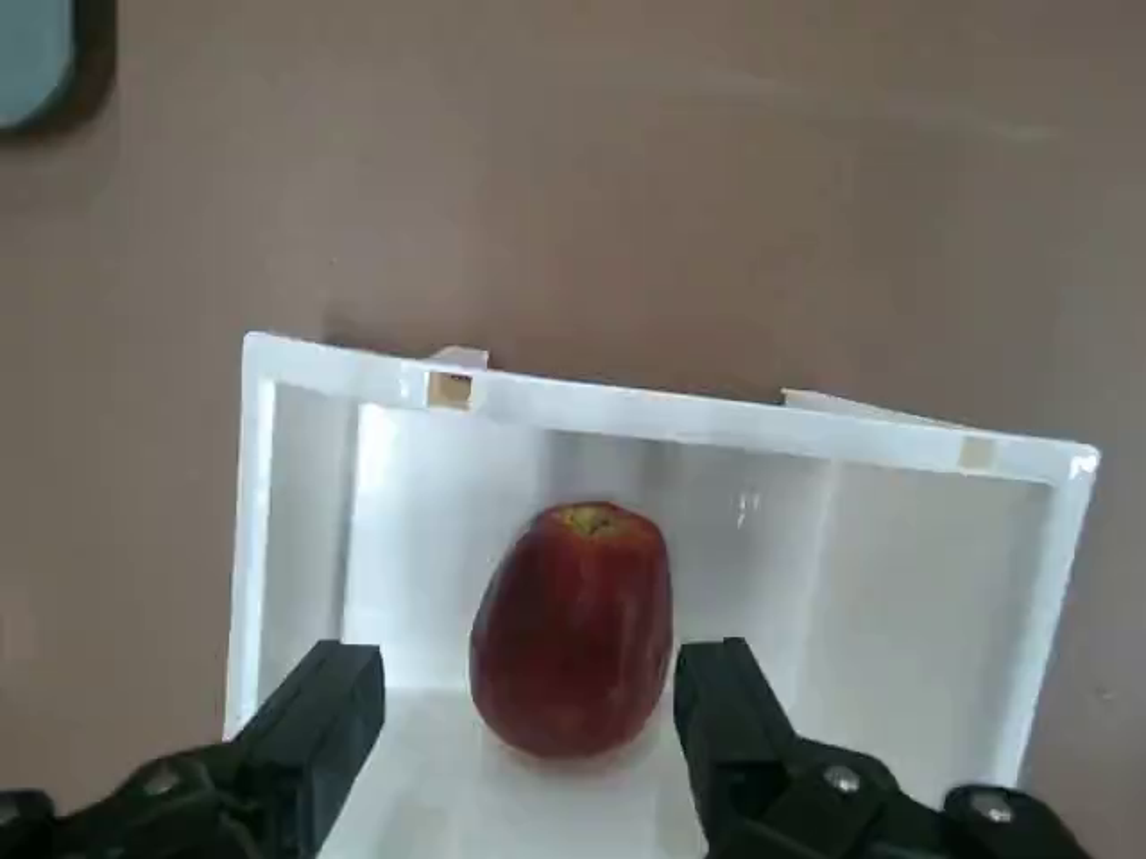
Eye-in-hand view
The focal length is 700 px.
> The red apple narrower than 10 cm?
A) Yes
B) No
A
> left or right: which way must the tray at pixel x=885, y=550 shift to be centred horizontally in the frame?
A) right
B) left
B
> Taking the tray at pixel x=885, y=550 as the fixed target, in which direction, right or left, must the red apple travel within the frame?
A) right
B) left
A
